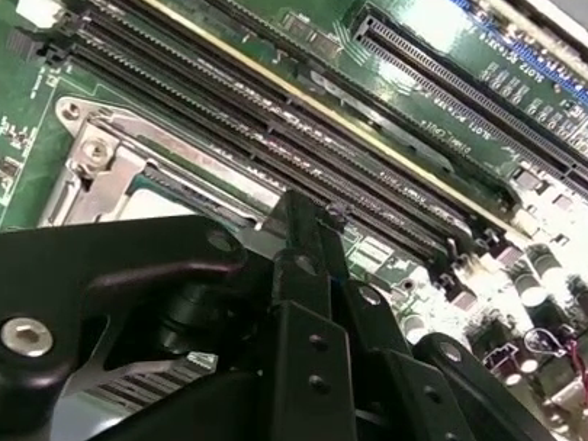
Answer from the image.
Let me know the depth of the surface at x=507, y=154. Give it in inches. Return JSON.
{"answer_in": 7.1}
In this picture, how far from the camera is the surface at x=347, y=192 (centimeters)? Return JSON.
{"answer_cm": 18.8}
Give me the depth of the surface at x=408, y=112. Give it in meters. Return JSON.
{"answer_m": 0.173}
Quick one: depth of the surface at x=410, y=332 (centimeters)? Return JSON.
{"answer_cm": 20.6}
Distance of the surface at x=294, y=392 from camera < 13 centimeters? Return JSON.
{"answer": true}
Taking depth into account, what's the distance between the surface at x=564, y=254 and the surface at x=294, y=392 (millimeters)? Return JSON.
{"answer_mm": 152}
